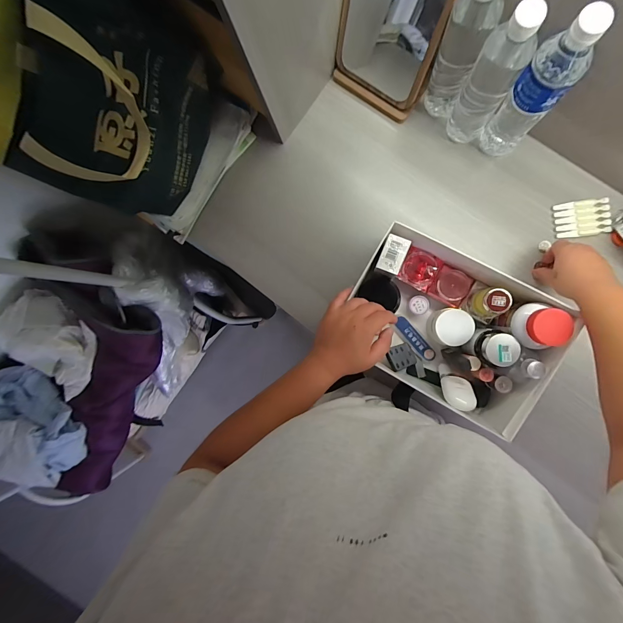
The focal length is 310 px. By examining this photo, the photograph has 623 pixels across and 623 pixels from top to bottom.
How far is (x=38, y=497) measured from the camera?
108.0 cm

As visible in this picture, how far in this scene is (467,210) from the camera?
55.7cm

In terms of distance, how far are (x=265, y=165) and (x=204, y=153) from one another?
11.4 centimetres

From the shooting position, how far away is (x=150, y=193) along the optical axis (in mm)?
530

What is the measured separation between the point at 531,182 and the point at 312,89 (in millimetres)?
421

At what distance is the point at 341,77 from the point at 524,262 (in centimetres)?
46.8

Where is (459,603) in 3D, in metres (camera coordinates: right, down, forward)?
(0.086, 0.169, 0.180)

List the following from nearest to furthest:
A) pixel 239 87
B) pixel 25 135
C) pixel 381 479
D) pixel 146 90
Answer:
pixel 381 479, pixel 25 135, pixel 146 90, pixel 239 87

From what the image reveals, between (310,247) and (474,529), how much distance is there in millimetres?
489

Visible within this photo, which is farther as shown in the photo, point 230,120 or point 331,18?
point 230,120

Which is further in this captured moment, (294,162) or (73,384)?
(73,384)

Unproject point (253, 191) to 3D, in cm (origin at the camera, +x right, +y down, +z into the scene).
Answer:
(-11.2, -23.3, 60.4)

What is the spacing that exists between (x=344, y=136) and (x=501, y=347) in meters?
0.455

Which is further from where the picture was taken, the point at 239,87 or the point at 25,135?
the point at 239,87

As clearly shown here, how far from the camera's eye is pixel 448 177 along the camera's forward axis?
0.559 meters

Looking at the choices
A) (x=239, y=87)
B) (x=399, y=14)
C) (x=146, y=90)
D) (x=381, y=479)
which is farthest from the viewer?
(x=399, y=14)

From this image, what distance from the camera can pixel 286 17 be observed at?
0.409m

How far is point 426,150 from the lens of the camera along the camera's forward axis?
56.0 cm

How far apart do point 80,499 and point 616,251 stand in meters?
1.788

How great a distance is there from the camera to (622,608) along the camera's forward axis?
17.8cm

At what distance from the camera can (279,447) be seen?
285 millimetres

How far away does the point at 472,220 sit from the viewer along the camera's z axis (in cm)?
55.5

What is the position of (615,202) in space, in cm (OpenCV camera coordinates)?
(50.5, -18.1, 51.5)
